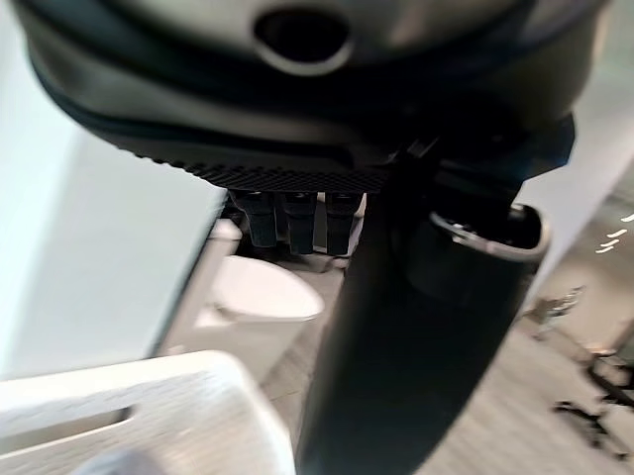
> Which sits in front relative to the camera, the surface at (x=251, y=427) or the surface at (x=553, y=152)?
The surface at (x=553, y=152).
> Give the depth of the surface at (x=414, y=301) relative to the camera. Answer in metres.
Approximately 0.070 m.
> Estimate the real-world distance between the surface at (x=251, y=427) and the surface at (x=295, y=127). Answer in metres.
Approximately 0.313 m.
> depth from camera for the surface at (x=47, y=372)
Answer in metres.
Approximately 0.218 m.
